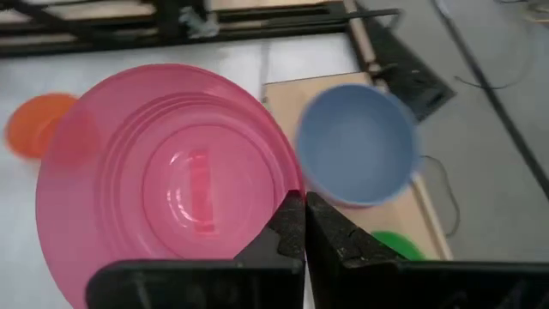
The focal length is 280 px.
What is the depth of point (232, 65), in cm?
57.6
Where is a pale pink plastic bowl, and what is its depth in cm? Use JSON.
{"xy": [168, 176], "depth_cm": 14.7}
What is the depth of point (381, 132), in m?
0.37
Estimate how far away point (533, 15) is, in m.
2.19
